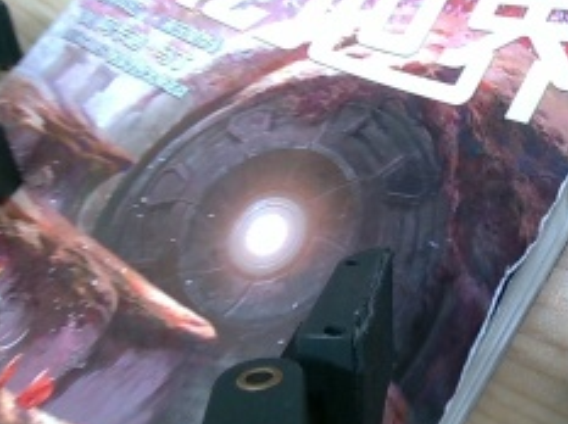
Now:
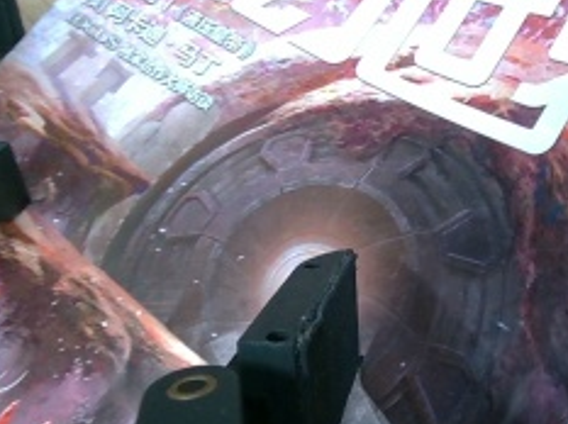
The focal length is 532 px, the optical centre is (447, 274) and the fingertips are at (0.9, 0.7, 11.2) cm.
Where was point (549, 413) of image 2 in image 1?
[473, 308]
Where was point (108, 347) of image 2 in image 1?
[98, 301]
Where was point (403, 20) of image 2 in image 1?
[347, 8]
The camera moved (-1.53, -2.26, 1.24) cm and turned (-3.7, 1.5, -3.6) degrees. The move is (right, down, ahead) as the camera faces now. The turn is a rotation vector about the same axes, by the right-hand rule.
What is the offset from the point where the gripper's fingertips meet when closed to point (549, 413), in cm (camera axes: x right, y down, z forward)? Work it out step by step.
Match in image 1: (473, 308)
Lens distortion: small
Without the rotation = (473, 308) rotated by (3.7, -1.5, 3.6) degrees = (458, 275)
Disparity in y = 275 - 413 = -138 px
Pixels from centre = 275 - 274 = 1 px
Depth = (focal length * move down - pixels from centre * move ahead) / disparity = (532 * (-2.26) - 1 * 1.24) / (-138) = (-1202.32 - 1.24) / (-138) = -1203.56 / (-138) = 8.7 cm
Right of the camera = (x - centre x) * depth / focal length = (549 - 447) * 8.7 / 532 = 1.7 cm
Down from the camera = (y - centre y) * depth / focal length = (413 - 274) * 8.7 / 532 = 2.3 cm
From the fingertips = (right, down, depth) - fingertips = (1.7, 2.3, 8.7) - (0.9, 0.7, 11.2) = (0.8, 1.6, -2.5) cm
Between the fingers? maybe
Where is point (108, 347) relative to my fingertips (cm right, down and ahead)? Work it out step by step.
Match in image 1: (98, 301)
Lens distortion: small
Without the rotation = (98, 301) rotated by (3.7, -1.5, 3.6) degrees = (78, 244)
Disparity in y = 244 - 347 = -103 px
Pixels from centre = 244 - 274 = -30 px
Depth = (focal length * move down - pixels from centre * move ahead) / disparity = (532 * (-2.26) - (-30) * 1.24) / (-103) = (-1202.32 - (-37.2)) / (-103) = -1165.12 / (-103) = 11.3 cm
Right of the camera = (x - centre x) * depth / focal length = (108 - 447) * 11.3 / 532 = -7.2 cm
Down from the camera = (y - centre y) * depth / focal length = (347 - 274) * 11.3 / 532 = 1.6 cm
From the fingertips = (right, down, depth) - fingertips = (-7.2, 1.6, 11.3) - (0.9, 0.7, 11.2) = (-8.1, 0.9, 0.1) cm
Between the fingers? no
